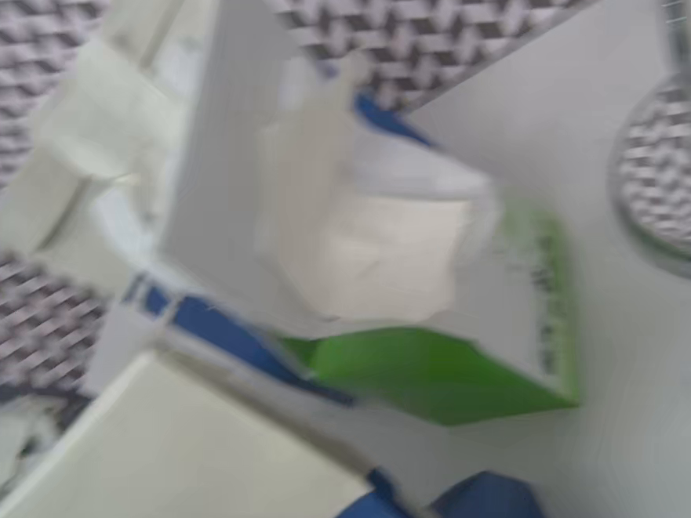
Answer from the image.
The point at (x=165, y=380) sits 5.5 in from the camera.
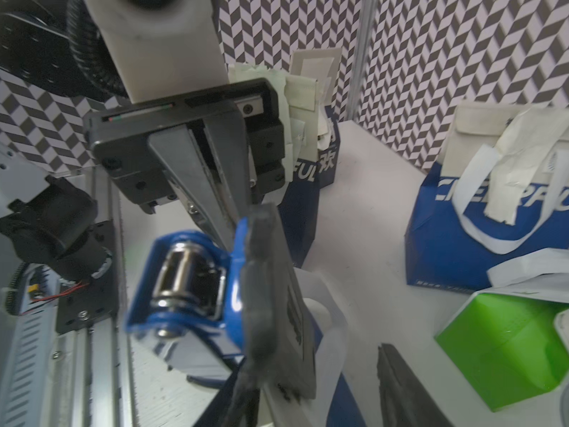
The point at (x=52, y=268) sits 14.3 in from the camera.
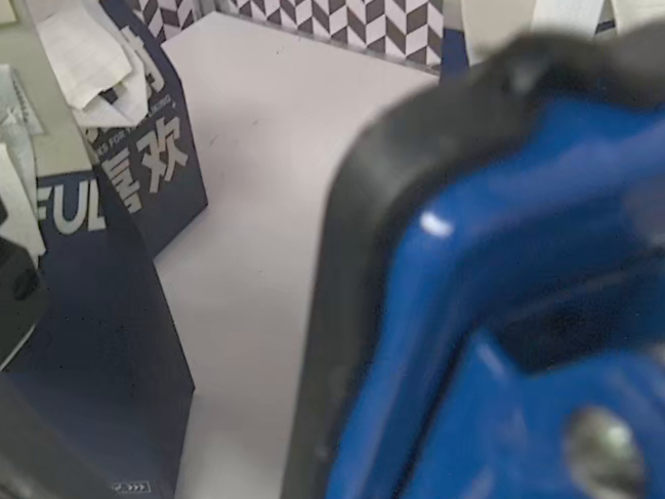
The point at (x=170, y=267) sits 20.2 in from the camera.
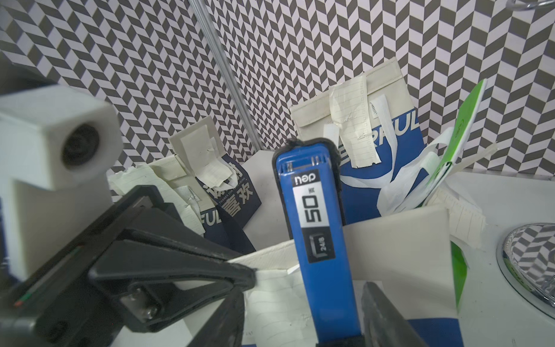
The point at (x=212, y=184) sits 18.1 in from the camera.
